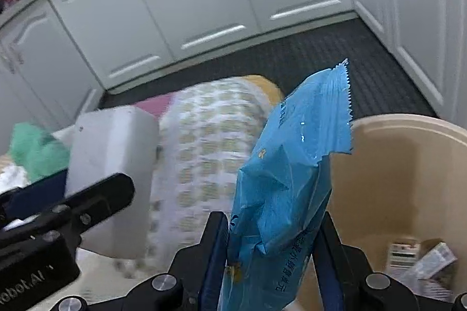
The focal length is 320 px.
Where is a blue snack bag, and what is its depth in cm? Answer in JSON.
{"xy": [284, 184], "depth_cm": 9.1}
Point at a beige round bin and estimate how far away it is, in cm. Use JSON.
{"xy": [419, 176], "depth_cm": 37.2}
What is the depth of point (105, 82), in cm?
156.8
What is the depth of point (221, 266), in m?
0.099
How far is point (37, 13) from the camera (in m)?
1.101
